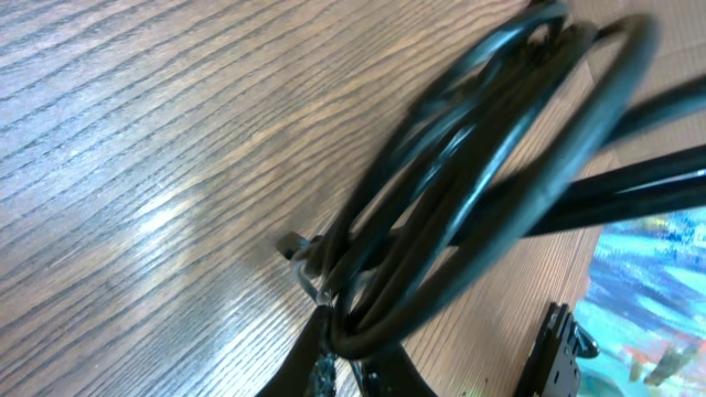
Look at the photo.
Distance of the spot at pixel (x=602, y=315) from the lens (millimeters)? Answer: ~953 millimeters
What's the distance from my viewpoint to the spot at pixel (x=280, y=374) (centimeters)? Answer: ~6.1 centimeters
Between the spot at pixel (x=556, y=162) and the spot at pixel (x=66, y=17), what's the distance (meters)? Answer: ~0.217 meters
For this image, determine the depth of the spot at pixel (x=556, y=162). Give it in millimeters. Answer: ~71 millimeters
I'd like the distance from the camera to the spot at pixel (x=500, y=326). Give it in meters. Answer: ~0.374 meters
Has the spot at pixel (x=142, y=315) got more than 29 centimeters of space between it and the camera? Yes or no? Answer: no
